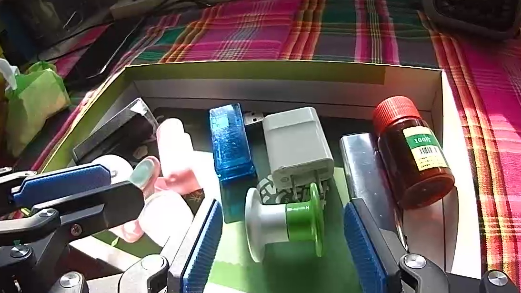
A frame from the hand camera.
If the white charger slides right in the image, does the sideways gap between it and the red-capped amber bottle near (x=414, y=150) get smaller?
yes
Pushing the red-capped amber bottle near (x=414, y=150) in a straight line until it touches the white charger: which way does the red-capped amber bottle near (x=414, y=150) travel in the camera's view, right or left?
left
